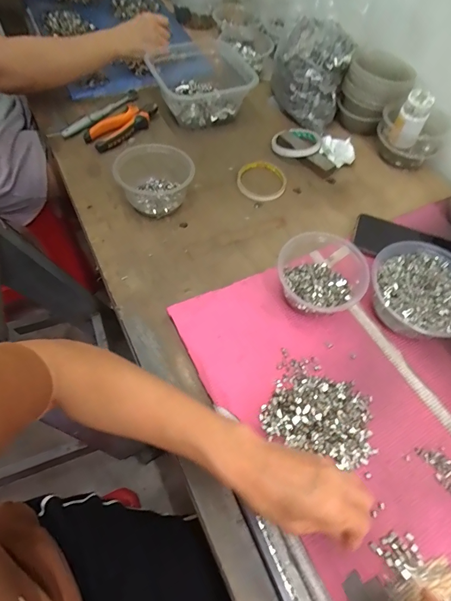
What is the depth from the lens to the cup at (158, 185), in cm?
57.9
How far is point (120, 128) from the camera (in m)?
0.66
